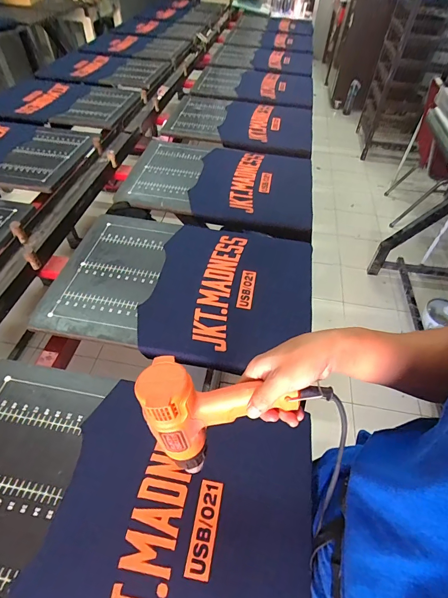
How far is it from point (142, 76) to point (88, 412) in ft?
6.314

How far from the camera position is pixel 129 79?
1.783 m

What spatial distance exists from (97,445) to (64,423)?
0.249 feet

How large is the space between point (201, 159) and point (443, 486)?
120.3 cm

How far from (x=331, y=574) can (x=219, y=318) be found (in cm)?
46.4

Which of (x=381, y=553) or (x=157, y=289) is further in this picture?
(x=157, y=289)

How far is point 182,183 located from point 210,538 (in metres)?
0.979

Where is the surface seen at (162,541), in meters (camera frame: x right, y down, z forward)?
(-0.087, 0.345, 0.469)

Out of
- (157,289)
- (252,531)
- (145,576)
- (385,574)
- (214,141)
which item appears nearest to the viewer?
(385,574)

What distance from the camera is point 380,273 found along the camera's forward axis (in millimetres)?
2177

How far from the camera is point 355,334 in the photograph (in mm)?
384

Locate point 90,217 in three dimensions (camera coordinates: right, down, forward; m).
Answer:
(-1.014, -0.617, 2.495)

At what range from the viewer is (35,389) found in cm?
60.2

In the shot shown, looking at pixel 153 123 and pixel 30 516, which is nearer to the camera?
pixel 30 516

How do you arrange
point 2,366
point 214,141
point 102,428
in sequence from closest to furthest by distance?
point 102,428
point 2,366
point 214,141

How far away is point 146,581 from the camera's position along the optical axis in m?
0.439

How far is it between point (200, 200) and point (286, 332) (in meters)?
0.542

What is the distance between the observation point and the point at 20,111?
1551mm

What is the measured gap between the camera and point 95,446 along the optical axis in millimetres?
547

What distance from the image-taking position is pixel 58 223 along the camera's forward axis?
3.235 ft

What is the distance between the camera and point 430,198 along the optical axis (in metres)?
2.406

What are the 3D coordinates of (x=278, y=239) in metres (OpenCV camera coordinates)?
(0.155, -0.170, 0.939)

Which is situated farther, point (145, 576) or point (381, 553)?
point (145, 576)
